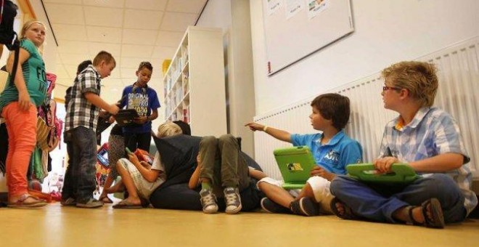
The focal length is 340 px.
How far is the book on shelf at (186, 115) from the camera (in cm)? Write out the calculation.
Edges: (188, 106), (188, 123)
Actual span ≈ 20.6 cm
Apparent span = 123 − 106 = 17 px
Distance from the camera = focal length × actual span ÷ apparent span = 340 × 20.6 ÷ 17 = 412.0 cm
